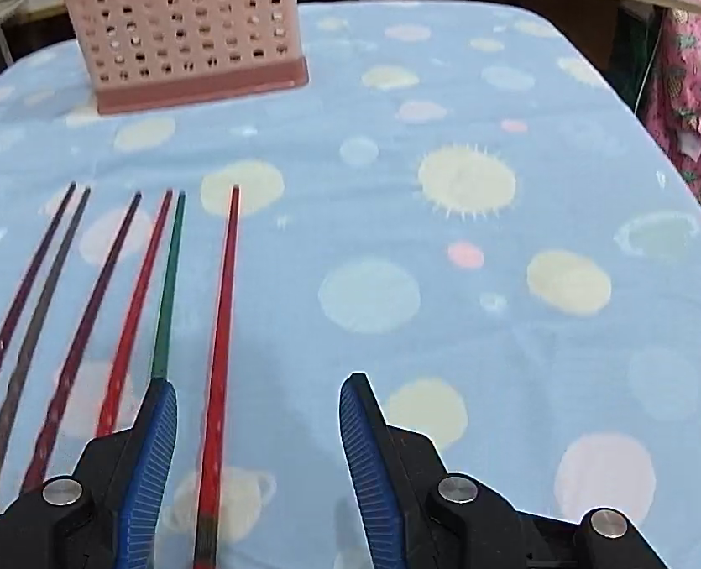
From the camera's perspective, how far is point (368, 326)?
243 millimetres

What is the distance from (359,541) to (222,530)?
5.2cm

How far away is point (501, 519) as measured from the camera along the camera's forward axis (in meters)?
0.075

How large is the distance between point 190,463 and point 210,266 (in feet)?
0.369

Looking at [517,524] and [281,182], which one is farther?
[281,182]

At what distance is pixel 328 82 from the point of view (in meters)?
0.407

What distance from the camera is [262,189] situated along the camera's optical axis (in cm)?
31.3

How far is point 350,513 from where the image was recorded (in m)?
0.184

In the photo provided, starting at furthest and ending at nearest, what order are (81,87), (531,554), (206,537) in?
1. (81,87)
2. (206,537)
3. (531,554)

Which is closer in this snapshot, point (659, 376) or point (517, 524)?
point (517, 524)

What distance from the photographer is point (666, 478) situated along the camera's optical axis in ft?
0.597

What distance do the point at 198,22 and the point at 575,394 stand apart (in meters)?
0.356

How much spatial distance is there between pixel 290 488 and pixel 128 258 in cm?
16.4

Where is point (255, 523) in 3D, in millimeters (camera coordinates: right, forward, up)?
(-33, 181, -91)

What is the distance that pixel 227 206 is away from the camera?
30.3 cm

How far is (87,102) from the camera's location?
0.418m

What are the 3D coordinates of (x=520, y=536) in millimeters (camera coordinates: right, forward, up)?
(28, 71, -38)

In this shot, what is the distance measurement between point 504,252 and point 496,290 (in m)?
0.029

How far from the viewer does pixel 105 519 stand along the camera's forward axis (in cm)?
6.9

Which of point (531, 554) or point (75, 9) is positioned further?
point (75, 9)

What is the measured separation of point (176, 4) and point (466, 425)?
13.64 inches

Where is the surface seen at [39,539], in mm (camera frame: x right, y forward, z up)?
(-43, 59, -38)

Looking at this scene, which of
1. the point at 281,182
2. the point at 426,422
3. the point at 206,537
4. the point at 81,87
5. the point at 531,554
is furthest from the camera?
the point at 81,87
